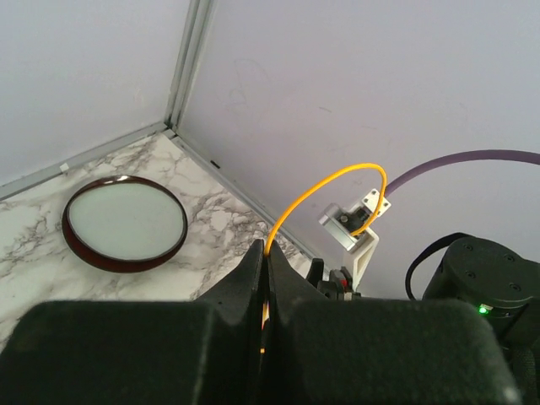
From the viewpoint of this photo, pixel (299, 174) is 72.4 cm away.
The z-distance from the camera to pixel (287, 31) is 58.4 cm.
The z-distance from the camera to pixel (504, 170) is 51.3 cm.
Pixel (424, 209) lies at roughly 61.2 cm from the camera.
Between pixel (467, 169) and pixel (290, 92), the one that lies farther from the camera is pixel (290, 92).
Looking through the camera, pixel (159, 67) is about 68.9 cm away.
